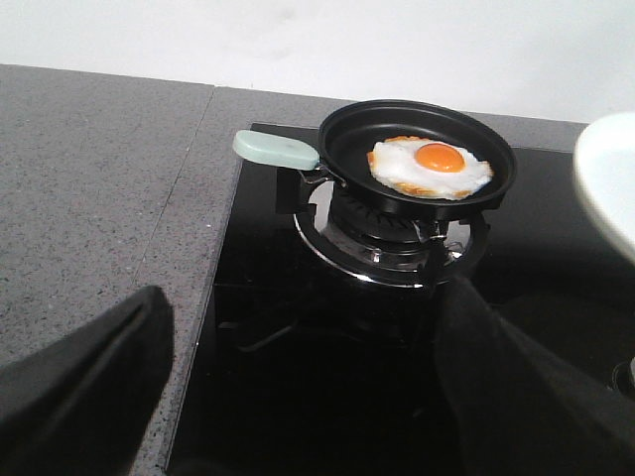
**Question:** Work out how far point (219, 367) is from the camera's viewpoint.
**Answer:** The depth is 0.323 m.

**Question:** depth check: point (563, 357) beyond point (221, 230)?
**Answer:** no

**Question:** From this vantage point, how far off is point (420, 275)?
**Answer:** 0.397 m or so.

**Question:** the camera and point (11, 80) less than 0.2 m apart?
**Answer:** no

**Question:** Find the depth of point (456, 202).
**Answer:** Maybe 0.347 m.

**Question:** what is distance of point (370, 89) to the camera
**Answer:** 0.672 m, roughly.

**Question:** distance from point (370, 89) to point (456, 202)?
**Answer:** I'd say 0.365 m.

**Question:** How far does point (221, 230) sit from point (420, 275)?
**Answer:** Just about 0.177 m.

